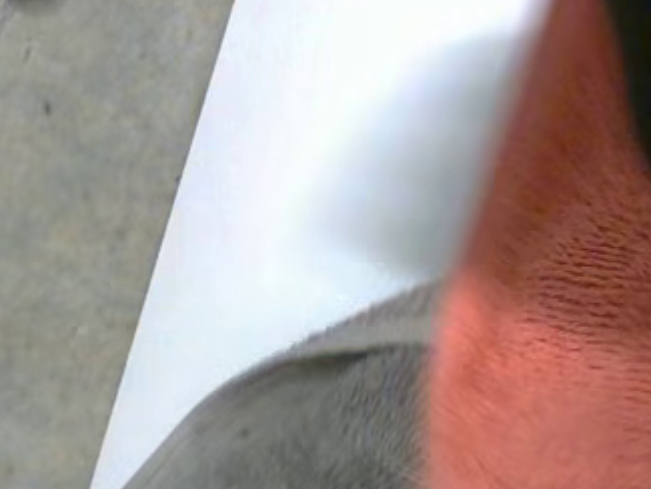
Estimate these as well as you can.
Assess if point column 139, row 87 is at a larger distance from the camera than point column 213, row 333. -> Yes.
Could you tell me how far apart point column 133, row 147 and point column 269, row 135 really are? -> Approximately 15.2 cm.
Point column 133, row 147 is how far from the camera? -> Approximately 51.8 cm.
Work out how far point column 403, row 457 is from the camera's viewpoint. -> Approximately 20.5 cm.
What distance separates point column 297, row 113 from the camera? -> Approximately 37.8 cm.
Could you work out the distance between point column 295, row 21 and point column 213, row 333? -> Approximately 17.0 cm.
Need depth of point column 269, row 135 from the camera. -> Approximately 40.4 cm.
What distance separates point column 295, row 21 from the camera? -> Approximately 41.3 cm.
